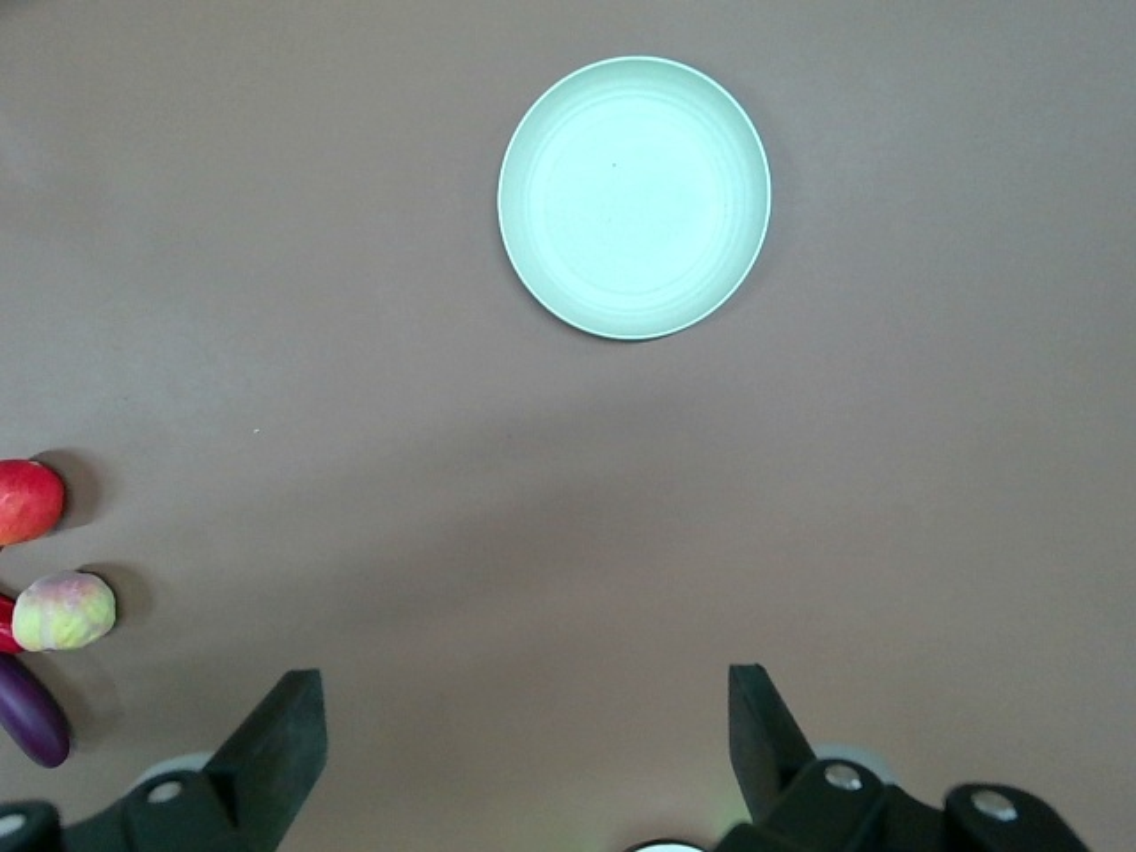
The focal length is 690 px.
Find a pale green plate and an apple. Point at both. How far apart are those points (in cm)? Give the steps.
Pale green plate: at (632, 190), depth: about 57.9 cm
Apple: at (32, 492), depth: about 60.8 cm
Gap across the image: about 59.2 cm
Depth gap = 60.8 - 57.9 = 2.9 cm
Distance = sqrt(gap across the image^2 + depth gap^2) = sqrt(59.2^2 + 2.9^2) = 59.3 cm
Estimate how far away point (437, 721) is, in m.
0.682
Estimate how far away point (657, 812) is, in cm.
68.9
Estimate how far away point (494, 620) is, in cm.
65.9
